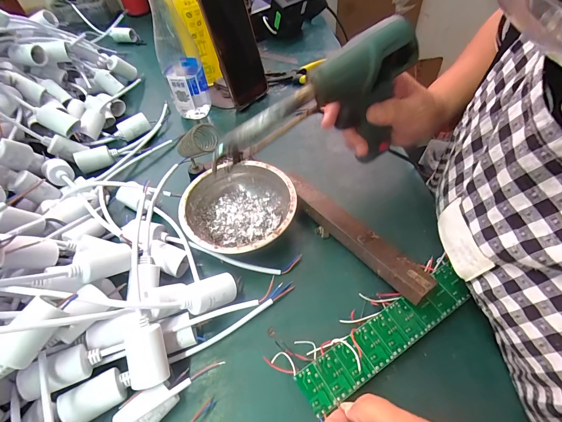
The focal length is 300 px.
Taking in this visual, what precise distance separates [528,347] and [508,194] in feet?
0.317

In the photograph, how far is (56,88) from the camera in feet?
1.548

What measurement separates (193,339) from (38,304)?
0.121 metres

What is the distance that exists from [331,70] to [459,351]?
0.856ft

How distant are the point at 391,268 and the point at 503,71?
17.8 centimetres

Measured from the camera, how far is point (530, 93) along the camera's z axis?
183 mm

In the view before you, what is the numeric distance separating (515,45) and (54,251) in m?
0.412

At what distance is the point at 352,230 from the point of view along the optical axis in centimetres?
32.2

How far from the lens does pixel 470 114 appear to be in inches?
10.12

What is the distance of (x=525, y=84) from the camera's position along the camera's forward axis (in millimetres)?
191

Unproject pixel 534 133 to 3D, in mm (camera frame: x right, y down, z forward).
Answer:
(149, -46, 179)

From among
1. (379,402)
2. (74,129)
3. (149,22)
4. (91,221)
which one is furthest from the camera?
(149,22)

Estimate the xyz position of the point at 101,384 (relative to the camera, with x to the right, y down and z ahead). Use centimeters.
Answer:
(-15.0, 14.5, 25.5)

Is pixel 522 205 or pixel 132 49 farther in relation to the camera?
pixel 132 49

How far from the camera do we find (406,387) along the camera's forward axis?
0.260m

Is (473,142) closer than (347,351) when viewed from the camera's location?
Yes

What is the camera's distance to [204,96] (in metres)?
0.502

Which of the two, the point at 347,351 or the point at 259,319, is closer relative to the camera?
the point at 347,351

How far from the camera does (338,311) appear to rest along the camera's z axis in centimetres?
29.9

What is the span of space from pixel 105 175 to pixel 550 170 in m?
0.460

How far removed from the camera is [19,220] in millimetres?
297

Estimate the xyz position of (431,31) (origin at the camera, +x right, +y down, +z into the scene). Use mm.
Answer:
(421, -502, 855)

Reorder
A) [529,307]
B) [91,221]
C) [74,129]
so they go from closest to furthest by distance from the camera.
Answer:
[529,307], [91,221], [74,129]
